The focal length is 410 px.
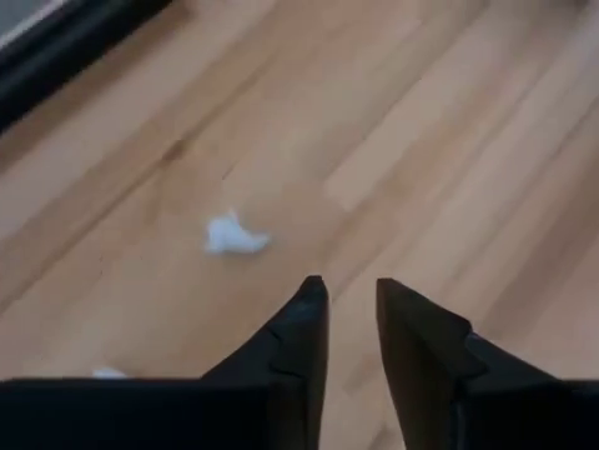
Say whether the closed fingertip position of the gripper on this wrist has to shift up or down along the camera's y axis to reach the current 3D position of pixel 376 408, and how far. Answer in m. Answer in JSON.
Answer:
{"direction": "down", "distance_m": 0.072}

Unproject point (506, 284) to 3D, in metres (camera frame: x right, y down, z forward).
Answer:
(0.115, 0.033, 0.218)

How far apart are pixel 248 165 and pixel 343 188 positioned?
5.2 centimetres

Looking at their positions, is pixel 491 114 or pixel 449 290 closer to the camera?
pixel 449 290

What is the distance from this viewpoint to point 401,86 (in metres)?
0.234

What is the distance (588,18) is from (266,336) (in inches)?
12.30

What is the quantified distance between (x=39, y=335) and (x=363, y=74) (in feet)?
0.703

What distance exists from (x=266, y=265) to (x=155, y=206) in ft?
0.209

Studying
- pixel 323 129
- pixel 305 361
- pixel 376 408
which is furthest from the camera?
pixel 323 129

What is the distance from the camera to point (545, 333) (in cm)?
21.4

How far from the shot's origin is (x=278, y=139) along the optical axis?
0.727ft

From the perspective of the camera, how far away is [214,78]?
22.5 cm

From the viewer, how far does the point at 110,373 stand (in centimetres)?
19.4

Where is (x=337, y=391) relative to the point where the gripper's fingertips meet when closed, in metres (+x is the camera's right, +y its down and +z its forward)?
(0.002, 0.063, 0.092)

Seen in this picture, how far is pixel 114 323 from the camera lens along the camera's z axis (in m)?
0.198

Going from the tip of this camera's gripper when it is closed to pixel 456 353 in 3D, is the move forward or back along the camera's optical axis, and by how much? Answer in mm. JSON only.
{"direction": "back", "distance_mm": 44}

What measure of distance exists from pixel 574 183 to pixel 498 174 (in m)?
0.050

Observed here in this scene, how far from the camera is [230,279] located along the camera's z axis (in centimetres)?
20.6

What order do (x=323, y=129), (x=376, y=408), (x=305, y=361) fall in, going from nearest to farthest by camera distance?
1. (x=305, y=361)
2. (x=376, y=408)
3. (x=323, y=129)

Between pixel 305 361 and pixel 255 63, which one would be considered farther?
pixel 255 63

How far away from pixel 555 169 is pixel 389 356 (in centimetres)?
20.4

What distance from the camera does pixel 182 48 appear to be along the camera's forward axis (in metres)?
0.226

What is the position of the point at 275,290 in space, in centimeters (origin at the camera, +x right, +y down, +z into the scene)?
(-1.2, 3.3, 20.7)

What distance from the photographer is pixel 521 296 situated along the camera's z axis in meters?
0.217

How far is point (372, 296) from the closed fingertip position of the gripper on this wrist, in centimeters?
10.5

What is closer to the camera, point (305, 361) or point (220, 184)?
point (305, 361)

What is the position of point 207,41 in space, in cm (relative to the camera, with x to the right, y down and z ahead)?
(-5.1, -10.2, 22.8)
